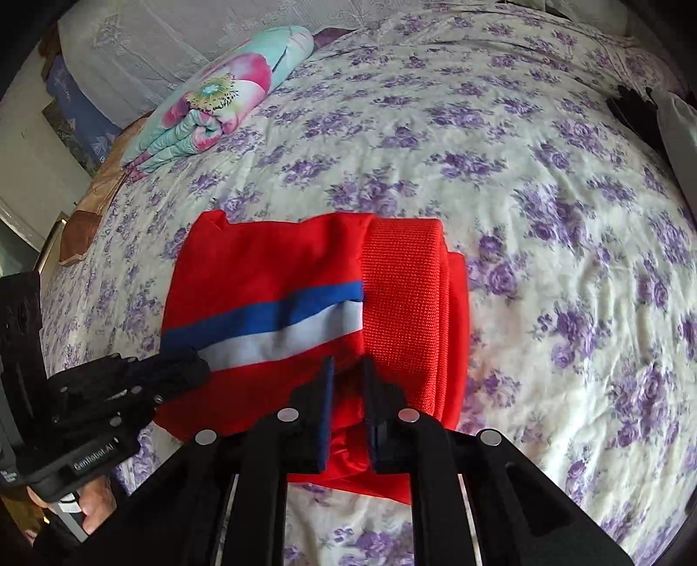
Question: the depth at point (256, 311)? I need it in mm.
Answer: approximately 143 mm

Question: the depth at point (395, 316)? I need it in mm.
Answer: approximately 113 mm

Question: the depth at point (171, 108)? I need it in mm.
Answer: approximately 311 mm

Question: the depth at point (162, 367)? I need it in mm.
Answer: approximately 131 mm

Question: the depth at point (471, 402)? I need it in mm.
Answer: approximately 124 mm

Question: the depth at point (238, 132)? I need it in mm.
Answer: approximately 342 mm

